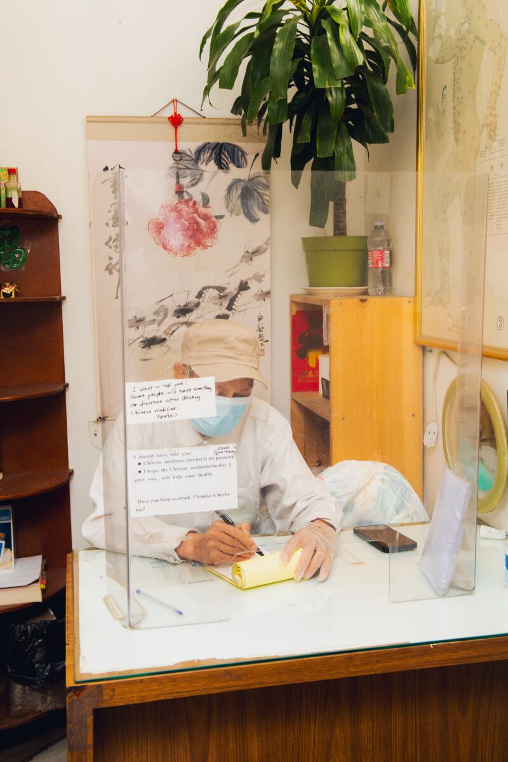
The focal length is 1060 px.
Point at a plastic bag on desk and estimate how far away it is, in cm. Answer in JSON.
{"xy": [373, 494], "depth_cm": 322.2}
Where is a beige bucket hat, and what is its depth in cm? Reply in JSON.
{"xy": [222, 350], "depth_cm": 286.5}
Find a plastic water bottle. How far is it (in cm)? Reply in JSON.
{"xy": [379, 261], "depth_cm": 319.0}
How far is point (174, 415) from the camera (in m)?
2.828
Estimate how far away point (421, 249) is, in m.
3.250
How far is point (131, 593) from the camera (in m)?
2.870
